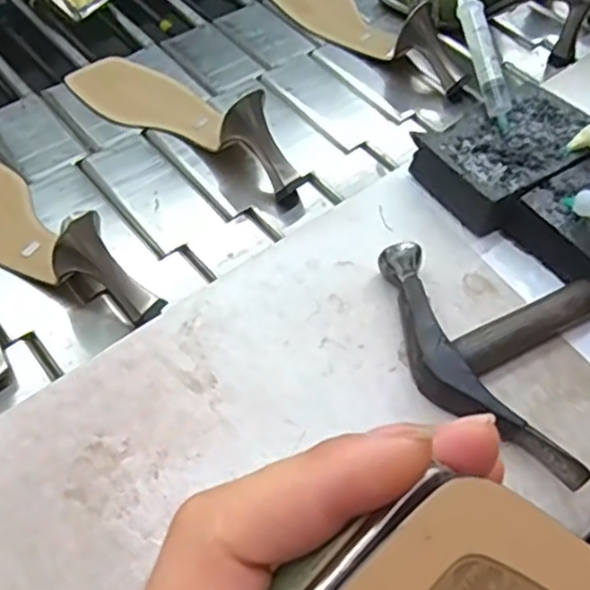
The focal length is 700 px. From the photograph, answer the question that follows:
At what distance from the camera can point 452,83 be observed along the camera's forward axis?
25.50 inches

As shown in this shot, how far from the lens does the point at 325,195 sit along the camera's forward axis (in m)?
0.571

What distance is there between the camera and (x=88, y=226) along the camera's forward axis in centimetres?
45.6

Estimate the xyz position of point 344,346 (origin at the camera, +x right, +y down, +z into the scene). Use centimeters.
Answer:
(3.0, 3.1, 42.2)

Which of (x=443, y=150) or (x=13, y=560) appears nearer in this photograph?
(x=13, y=560)

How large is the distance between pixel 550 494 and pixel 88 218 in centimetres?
32.7

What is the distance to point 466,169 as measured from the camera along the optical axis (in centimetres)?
47.5

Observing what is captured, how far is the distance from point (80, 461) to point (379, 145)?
0.380 meters

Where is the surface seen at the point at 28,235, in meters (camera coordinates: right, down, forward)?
(-0.199, -0.044, 0.514)

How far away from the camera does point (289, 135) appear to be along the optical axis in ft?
1.995

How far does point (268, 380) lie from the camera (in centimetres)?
40.3

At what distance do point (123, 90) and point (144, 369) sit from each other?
319 millimetres

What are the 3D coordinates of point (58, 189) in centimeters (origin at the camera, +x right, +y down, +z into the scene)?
(-18.8, -8.4, 55.2)

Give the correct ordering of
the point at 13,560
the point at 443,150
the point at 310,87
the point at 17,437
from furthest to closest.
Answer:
the point at 310,87 → the point at 443,150 → the point at 17,437 → the point at 13,560

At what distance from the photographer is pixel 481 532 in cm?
13.7

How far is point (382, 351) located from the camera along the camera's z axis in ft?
1.387

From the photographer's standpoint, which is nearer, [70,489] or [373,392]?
[70,489]

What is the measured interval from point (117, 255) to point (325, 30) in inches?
13.36

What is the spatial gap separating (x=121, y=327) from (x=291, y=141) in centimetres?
22.6

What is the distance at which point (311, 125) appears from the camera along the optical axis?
2.047 ft

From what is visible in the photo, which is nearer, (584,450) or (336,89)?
(584,450)

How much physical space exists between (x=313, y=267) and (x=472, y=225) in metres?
0.114

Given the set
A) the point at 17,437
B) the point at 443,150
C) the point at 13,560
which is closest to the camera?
the point at 13,560
